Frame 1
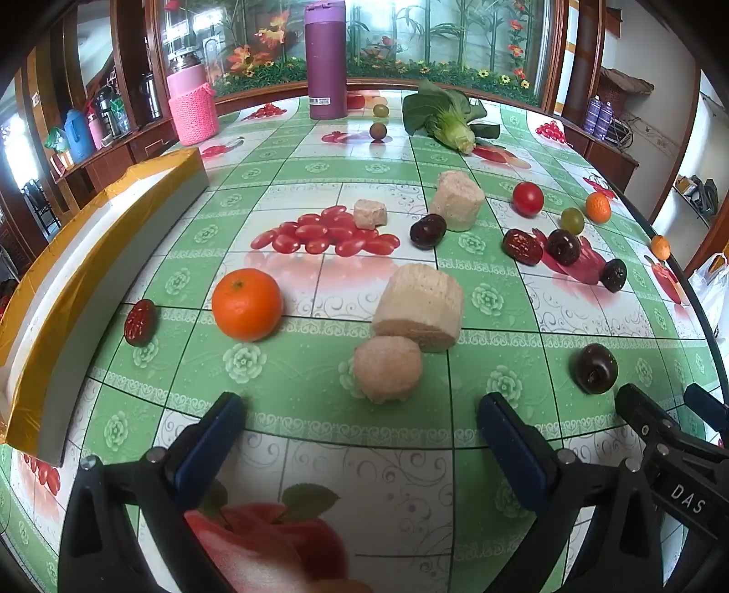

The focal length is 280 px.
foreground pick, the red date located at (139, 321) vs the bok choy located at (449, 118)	The red date
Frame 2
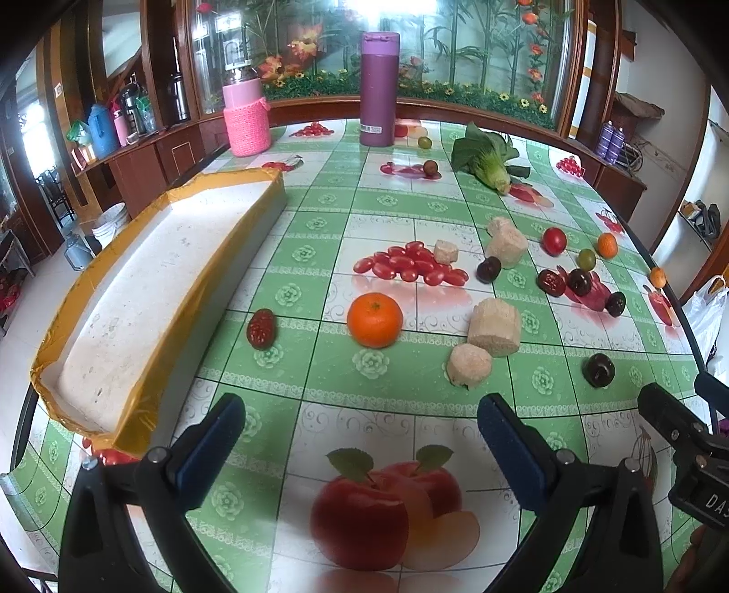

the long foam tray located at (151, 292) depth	21.2cm
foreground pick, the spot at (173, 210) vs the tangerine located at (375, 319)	The tangerine located at (375, 319)
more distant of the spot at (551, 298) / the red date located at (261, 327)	The spot at (551, 298)
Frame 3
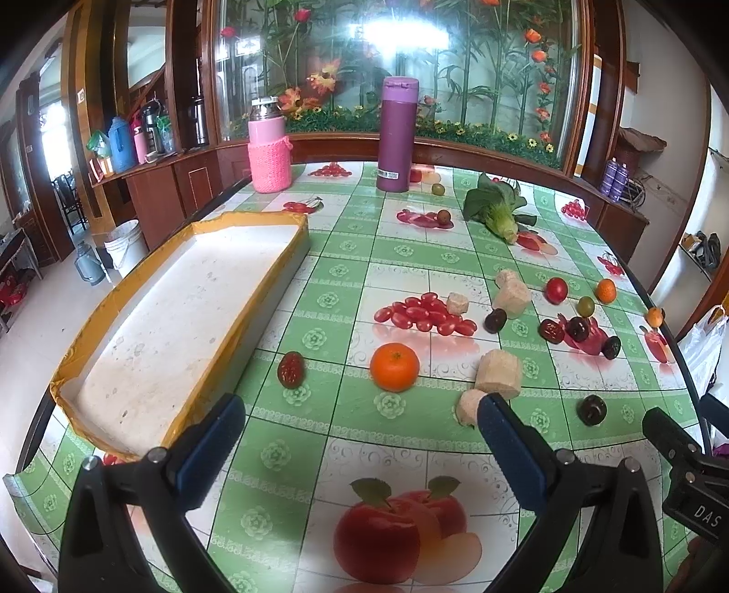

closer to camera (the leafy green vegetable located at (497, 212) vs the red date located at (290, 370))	The red date
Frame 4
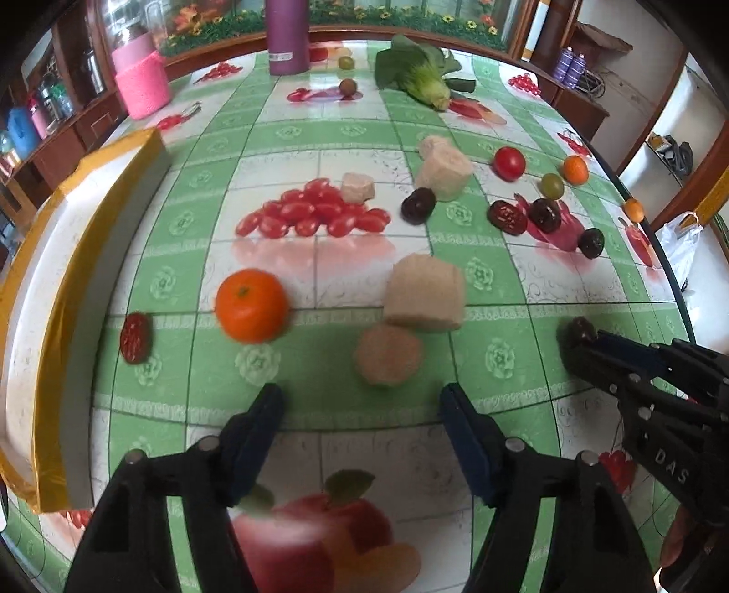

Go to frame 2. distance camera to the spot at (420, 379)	16.9cm
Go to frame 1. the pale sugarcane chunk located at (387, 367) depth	10.6cm
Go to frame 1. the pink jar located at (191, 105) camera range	29.3cm
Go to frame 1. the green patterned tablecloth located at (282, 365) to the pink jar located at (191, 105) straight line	46.2cm
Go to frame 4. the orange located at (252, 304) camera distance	11.1cm
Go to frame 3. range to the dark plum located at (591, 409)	16.3cm
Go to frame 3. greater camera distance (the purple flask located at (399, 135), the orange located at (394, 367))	The purple flask
